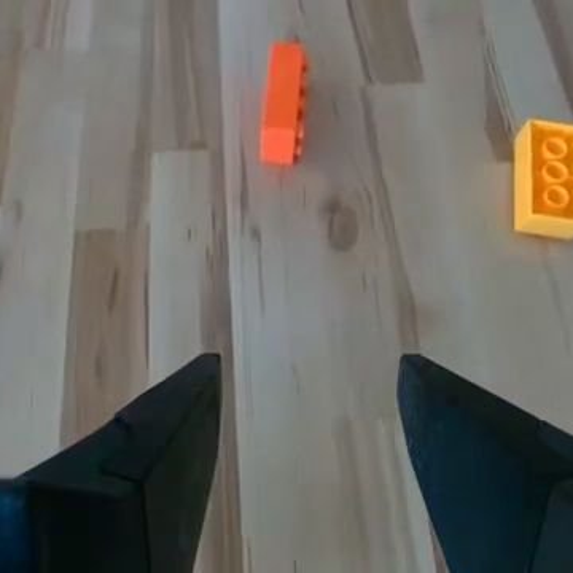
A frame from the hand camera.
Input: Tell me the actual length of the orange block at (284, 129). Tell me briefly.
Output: Approximately 7.1 cm.
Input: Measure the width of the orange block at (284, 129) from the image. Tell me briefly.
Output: 2.2 cm
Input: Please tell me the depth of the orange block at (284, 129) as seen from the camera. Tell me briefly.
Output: Looks like 28.5 cm.
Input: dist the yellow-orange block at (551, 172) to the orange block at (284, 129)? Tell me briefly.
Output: The distance is about 15.3 cm.
